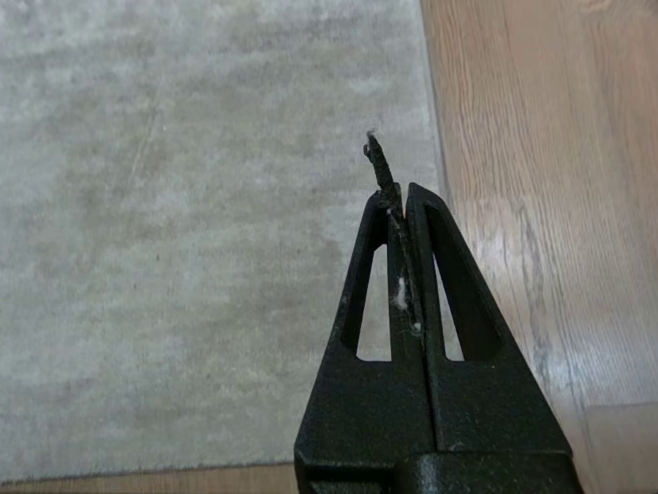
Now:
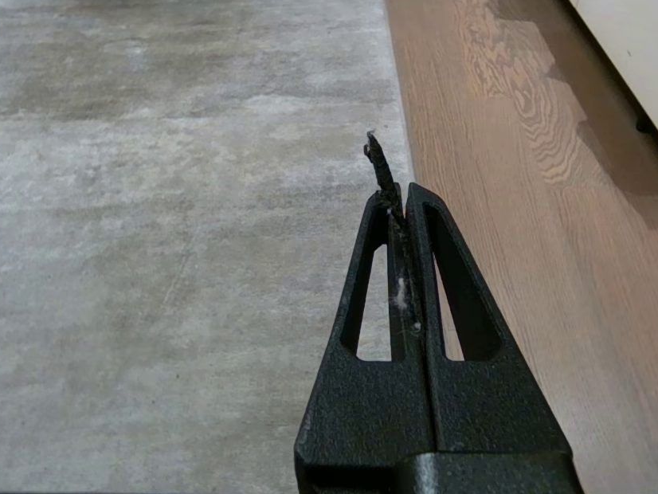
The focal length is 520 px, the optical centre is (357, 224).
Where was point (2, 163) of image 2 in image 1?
out of view
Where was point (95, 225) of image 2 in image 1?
[39, 78]
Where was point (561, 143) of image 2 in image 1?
out of view
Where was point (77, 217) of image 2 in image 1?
[16, 68]
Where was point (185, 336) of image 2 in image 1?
[161, 212]
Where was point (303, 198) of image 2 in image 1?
[284, 37]
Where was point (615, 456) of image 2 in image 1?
[627, 338]
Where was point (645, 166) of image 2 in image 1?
out of view
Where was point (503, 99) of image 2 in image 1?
out of view
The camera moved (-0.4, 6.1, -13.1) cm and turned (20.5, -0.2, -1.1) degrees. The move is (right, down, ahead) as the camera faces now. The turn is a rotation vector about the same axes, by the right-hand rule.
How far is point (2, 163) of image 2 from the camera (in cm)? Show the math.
Match in image 1: out of view, so can't triangulate
Depth ≈ 114.9 cm
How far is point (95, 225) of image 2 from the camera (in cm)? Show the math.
Match in image 1: (39, 78)
Lens distortion: small
Corrected for the turn = (39, 78) rotated by (-20.5, 0.2, 1.1) degrees = (54, 262)
Parallax in x = 54 − 95 = -41 px
Pixels from centre = 54 − 357 = -303 px
Depth = (focal length × move right − pixels from centre × move ahead) / parallax = (520 × (-0.4) − (-303) × (-13.1)) / (-41) = (-208 − 3969.3) / (-41) = -4177.3 / (-41) = 101.9 cm
